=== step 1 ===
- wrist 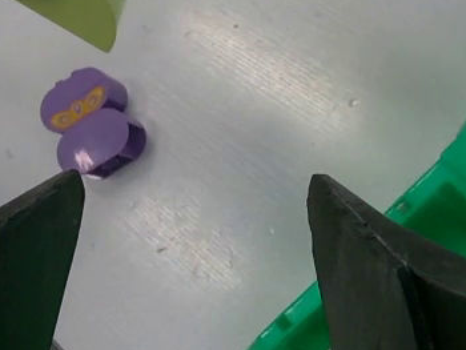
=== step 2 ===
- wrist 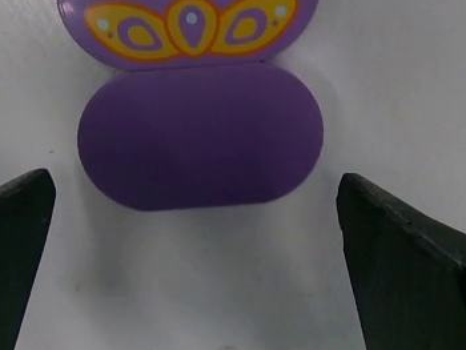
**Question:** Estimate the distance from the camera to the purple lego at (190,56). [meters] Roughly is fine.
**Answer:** roughly 0.12 m

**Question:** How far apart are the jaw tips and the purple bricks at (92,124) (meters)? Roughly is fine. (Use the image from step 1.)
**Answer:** roughly 0.26 m

